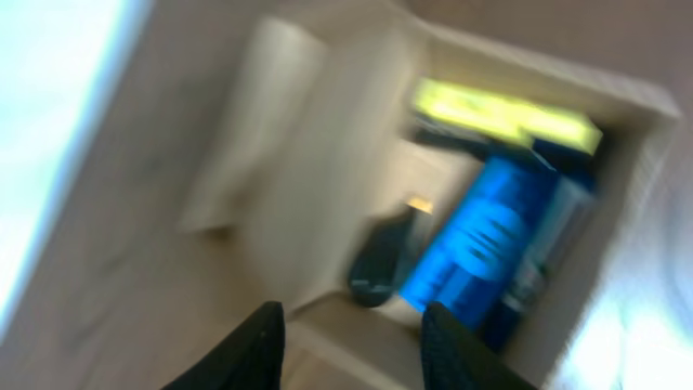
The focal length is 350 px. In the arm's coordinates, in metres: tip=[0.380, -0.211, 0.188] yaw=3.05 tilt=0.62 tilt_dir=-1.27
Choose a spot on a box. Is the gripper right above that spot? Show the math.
Box: at (332, 182)
Going straight down, the gripper lands at: (411, 265)
Offset right in the picture ~ -0.069 m
Offset up in the picture ~ 0.069 m
Picture right, in the arm's axes = (cos(yaw), sin(yaw)) = (cos(3.05), sin(3.05)) = (-0.996, 0.091)
Picture up, in the arm's axes = (-sin(yaw), cos(yaw)) = (-0.091, -0.996)
Move = offset right * picture right + offset up * picture up = -0.069 * (-0.996, 0.091) + 0.069 * (-0.091, -0.996) = (0.062, -0.075) m
New position = tip + move = (0.380, -0.211) + (0.062, -0.075) = (0.442, -0.286) m
Length of the move = sqrt(0.062**2 + (-0.075)**2) = 0.097 m
Lined up (within 0.02 m)? 0.097 >= 0.02, so no
